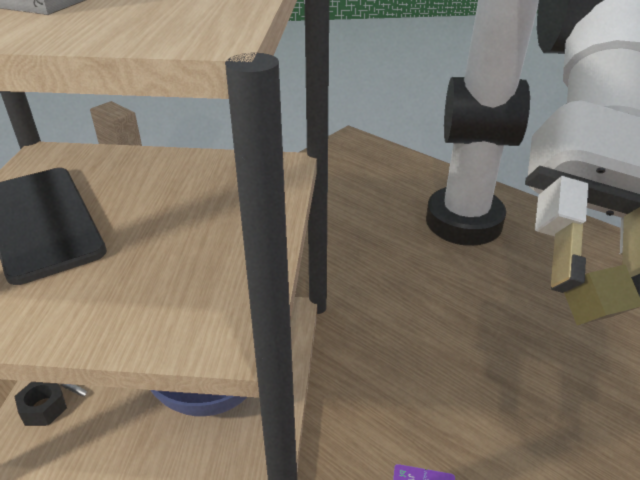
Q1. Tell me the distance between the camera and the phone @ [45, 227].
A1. 0.450 m.

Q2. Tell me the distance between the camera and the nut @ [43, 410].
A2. 0.530 m.

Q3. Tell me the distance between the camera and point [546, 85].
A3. 2.853 m.

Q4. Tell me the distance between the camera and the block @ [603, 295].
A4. 0.322 m.

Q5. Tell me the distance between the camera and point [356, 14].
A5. 3.697 m.

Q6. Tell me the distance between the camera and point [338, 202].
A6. 0.868 m.

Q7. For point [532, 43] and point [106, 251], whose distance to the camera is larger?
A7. Point [532, 43].

